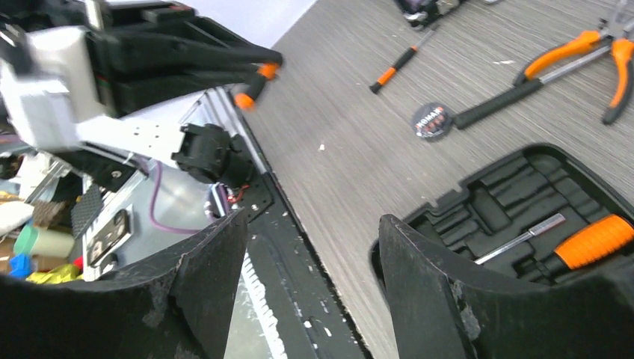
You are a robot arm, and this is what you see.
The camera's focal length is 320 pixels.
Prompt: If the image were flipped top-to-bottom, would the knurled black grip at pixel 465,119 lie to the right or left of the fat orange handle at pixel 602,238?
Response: left

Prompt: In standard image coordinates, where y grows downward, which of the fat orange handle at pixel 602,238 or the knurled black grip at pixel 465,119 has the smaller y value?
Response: the knurled black grip

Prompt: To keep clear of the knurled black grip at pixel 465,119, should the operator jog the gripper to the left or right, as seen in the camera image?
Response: left

